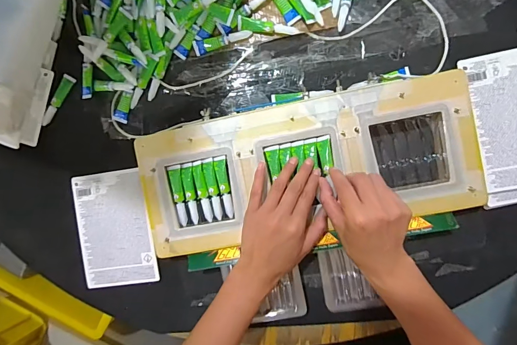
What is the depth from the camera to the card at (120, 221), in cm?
50.8
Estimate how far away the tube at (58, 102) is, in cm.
50.4
